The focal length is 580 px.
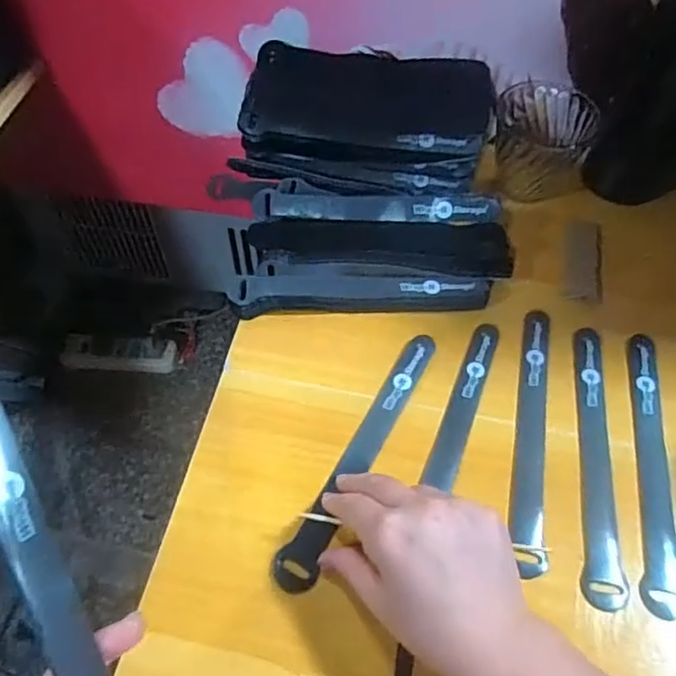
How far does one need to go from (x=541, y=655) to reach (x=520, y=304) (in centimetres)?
27.4

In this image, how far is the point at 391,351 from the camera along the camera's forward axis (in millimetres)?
442

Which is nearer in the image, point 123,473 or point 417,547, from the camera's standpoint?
point 417,547

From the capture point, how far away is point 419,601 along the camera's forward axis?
0.927 feet

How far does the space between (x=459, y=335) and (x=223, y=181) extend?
279 mm

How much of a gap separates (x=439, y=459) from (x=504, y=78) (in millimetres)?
384

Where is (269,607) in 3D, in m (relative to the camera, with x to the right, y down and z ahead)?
(-0.041, 0.159, 0.345)

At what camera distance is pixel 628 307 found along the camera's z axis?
1.617ft

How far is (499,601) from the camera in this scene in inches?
11.08

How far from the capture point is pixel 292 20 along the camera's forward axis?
55.9cm

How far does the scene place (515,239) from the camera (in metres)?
0.526

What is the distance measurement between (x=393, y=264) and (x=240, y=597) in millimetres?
264

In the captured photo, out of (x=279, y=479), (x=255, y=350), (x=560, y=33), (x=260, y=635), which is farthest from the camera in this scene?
(x=560, y=33)

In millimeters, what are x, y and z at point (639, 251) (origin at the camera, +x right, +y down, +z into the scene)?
(274, -78, 532)

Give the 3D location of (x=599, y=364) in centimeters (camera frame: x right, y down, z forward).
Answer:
(19.8, 2.0, 44.3)

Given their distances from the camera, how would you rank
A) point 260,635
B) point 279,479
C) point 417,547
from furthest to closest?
point 279,479
point 260,635
point 417,547

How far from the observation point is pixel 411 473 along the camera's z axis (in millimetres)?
389

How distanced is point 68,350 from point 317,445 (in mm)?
736

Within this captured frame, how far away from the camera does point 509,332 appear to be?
1.504ft

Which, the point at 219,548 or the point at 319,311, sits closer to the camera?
the point at 219,548

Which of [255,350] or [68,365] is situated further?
[68,365]

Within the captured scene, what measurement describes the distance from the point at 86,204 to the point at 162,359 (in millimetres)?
282

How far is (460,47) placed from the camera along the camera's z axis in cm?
55.0
